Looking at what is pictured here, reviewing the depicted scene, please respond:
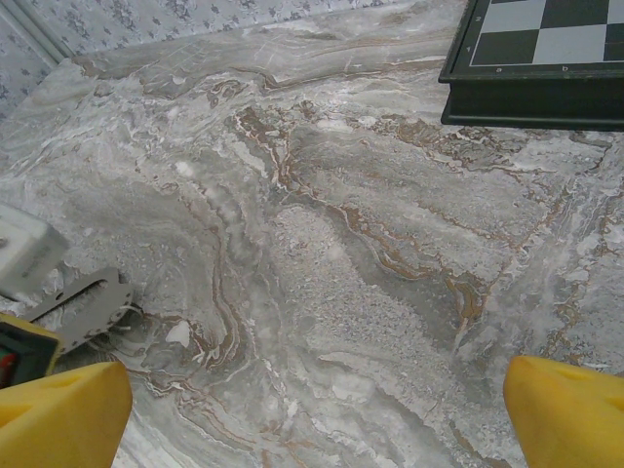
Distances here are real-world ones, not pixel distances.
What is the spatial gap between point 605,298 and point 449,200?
10.7 cm

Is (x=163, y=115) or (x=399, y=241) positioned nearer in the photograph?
(x=399, y=241)

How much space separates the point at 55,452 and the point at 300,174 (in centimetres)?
27.8

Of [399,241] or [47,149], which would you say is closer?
[399,241]

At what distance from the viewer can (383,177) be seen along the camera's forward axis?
0.30 meters

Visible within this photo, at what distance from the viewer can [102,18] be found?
2.064 ft

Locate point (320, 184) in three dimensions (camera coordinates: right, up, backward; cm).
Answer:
(0.6, 4.1, -31.4)

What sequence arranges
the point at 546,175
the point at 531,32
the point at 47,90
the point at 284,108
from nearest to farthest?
1. the point at 546,175
2. the point at 531,32
3. the point at 284,108
4. the point at 47,90

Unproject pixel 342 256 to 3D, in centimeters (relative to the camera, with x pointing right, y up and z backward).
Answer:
(2.1, -1.6, -27.0)

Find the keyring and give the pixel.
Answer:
[89,308]

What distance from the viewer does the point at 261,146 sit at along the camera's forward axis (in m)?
0.36

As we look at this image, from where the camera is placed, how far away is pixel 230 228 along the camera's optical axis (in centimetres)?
31.9

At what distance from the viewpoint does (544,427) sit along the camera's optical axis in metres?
0.08

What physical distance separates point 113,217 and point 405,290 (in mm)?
295

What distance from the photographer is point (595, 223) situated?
226 millimetres

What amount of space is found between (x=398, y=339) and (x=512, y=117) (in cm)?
18.7

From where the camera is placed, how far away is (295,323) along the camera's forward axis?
252 millimetres

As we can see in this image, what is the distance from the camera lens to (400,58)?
14.75 inches
